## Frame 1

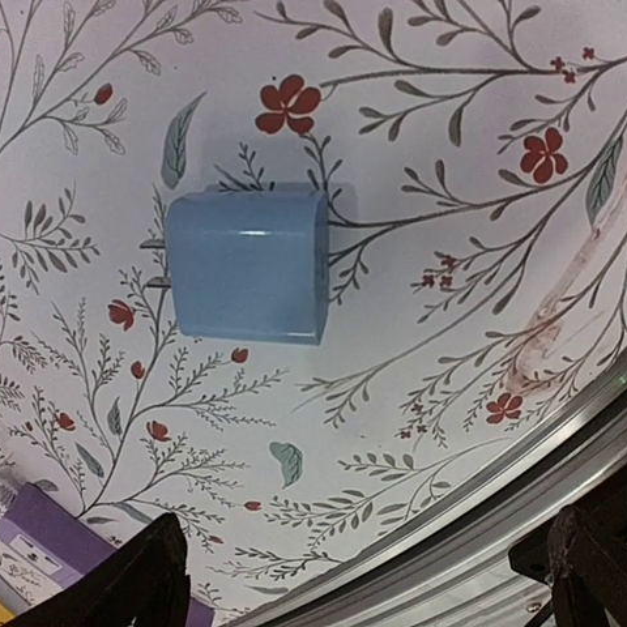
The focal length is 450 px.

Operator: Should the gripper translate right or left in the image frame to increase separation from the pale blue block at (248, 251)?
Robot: right
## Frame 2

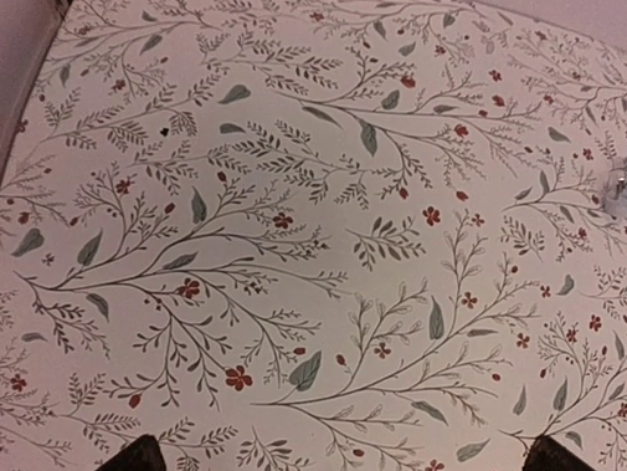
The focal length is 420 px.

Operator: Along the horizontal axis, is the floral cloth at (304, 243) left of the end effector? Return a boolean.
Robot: true
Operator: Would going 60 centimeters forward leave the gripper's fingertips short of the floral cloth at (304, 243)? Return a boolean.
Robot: false
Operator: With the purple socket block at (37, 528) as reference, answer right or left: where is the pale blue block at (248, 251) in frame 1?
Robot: right
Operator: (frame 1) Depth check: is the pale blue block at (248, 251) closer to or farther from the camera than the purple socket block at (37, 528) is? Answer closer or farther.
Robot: closer
